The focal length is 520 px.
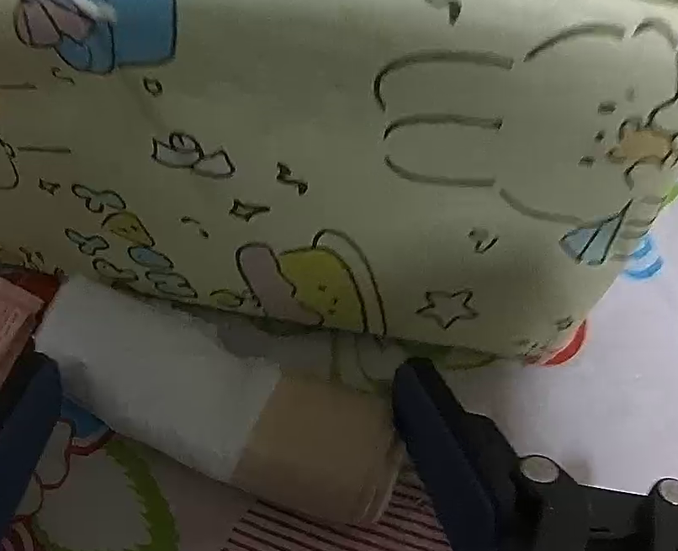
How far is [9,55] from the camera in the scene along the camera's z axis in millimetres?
65

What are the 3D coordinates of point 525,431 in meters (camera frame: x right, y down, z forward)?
(0.049, 0.040, 0.124)

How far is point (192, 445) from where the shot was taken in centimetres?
10.8

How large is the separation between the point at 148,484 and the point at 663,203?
0.408 feet

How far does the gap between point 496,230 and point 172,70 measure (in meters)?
0.060

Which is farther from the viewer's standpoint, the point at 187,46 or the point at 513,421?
the point at 513,421

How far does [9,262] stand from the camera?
13.2 cm

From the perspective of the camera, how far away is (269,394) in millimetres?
114

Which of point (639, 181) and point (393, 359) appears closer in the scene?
point (639, 181)

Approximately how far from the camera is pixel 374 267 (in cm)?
10.5

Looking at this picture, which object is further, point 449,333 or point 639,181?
point 449,333

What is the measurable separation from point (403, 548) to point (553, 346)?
0.196ft

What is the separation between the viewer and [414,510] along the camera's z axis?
0.113 metres

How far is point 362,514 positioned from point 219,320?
0.207ft

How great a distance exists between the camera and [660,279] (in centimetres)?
15.1

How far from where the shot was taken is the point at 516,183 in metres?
0.080

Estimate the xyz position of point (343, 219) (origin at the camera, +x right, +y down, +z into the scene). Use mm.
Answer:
(1, -10, 93)
